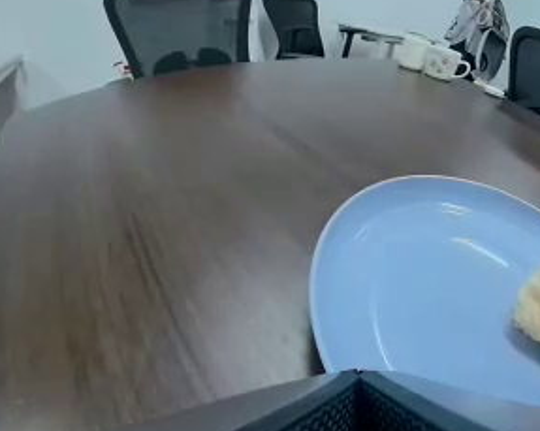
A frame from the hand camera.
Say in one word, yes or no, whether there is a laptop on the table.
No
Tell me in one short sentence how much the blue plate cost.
I can't tell what the plate cost from the photo.
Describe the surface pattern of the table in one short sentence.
The table has a streaky brown wood-grain pattern.
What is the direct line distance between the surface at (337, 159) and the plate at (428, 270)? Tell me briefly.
Best guess: 17.5cm.
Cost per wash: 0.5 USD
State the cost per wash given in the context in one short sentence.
The cost per wash is 0.5 USD.
